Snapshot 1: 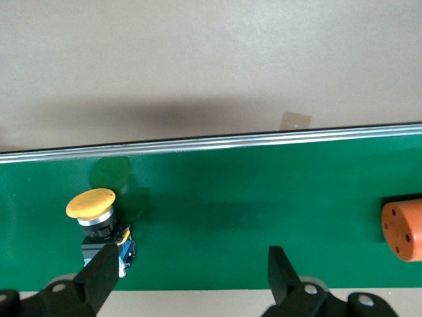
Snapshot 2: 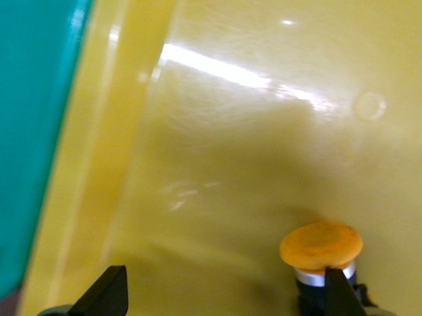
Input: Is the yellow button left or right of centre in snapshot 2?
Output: Right.
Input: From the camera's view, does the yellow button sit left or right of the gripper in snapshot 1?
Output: Left.
